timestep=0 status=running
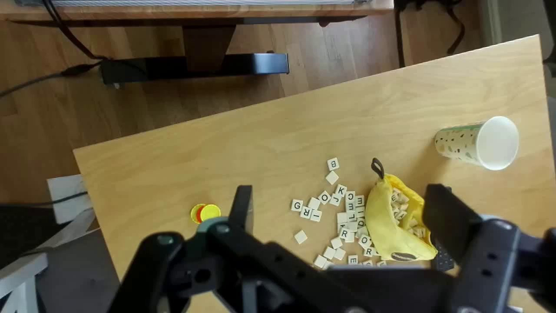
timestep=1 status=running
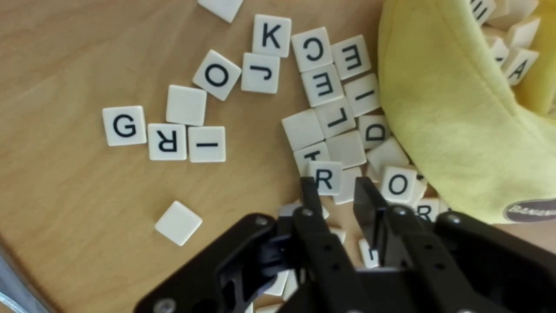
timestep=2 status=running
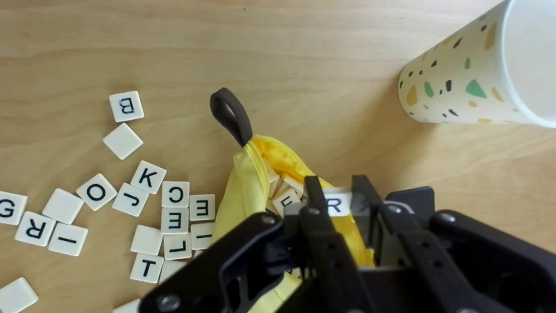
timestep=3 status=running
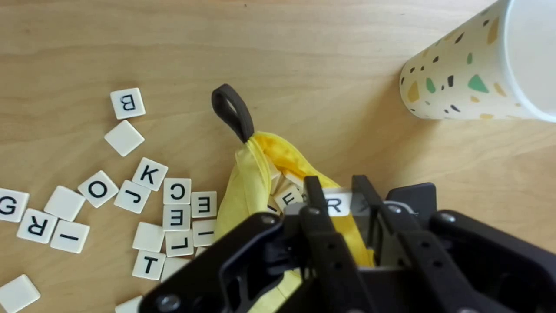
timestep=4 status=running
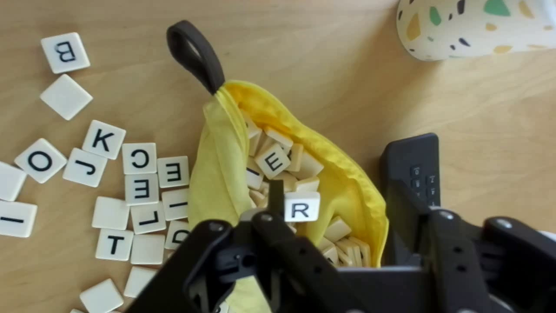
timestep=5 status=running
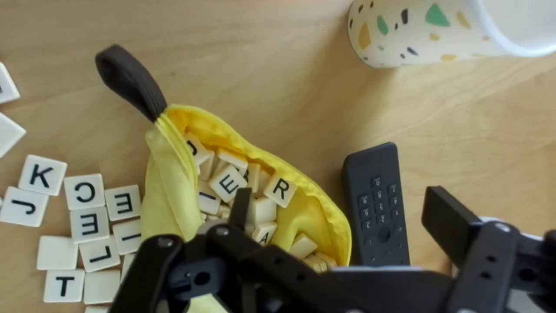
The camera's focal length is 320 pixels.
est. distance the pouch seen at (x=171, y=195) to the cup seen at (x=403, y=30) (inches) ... 6.2
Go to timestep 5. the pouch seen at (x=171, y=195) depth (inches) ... 6.3
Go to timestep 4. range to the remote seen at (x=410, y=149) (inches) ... 9.0
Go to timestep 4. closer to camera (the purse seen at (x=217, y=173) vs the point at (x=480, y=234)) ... point at (x=480, y=234)
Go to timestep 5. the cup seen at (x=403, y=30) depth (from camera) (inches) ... 7.2
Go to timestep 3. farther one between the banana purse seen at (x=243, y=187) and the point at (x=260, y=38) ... point at (x=260, y=38)
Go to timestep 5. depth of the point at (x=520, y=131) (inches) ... 12.5
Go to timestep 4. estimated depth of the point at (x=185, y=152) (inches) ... 8.1
